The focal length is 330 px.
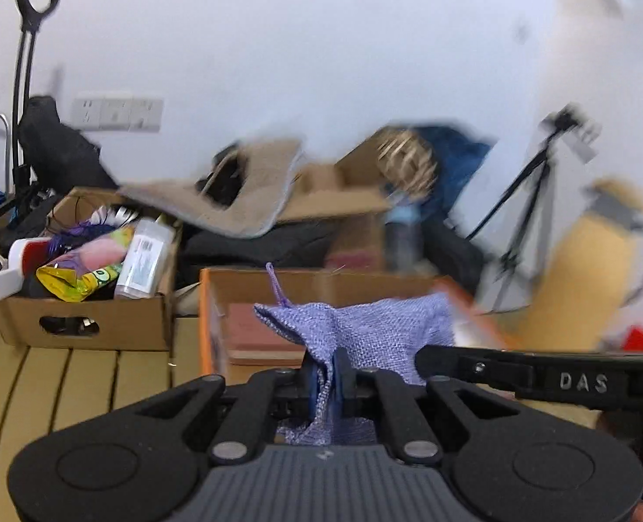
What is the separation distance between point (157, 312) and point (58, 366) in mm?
131

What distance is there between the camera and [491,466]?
4.7cm

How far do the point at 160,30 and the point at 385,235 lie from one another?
29.47 inches

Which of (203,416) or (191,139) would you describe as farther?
(191,139)

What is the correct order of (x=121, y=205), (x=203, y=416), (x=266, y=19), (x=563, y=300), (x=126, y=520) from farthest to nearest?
(x=266, y=19)
(x=121, y=205)
(x=563, y=300)
(x=203, y=416)
(x=126, y=520)

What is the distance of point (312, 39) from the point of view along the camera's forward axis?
73.4cm

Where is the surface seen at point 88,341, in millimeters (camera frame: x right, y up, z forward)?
(-242, -80, 266)

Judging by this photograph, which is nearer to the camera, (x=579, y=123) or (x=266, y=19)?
(x=266, y=19)

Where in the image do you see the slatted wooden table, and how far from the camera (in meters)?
[68, 384], 0.226 meters

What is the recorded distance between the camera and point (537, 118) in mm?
1108

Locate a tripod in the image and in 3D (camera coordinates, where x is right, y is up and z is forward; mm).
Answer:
[527,209], at (690, 181, 934)

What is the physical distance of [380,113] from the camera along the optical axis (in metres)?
0.897

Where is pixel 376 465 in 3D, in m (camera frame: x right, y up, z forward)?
(0.011, -0.039, 0.053)

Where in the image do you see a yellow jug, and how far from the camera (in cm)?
(583, 279), 32.2 cm

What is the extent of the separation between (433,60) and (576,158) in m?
0.948

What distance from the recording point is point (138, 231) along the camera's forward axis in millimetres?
292

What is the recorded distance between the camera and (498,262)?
104.9 centimetres

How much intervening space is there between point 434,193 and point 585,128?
0.716m

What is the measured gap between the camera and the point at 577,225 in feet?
1.138

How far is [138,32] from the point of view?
56.8cm

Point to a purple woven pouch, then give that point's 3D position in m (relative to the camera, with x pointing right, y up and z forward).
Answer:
[365,331], at (0.022, -0.036, 0.161)
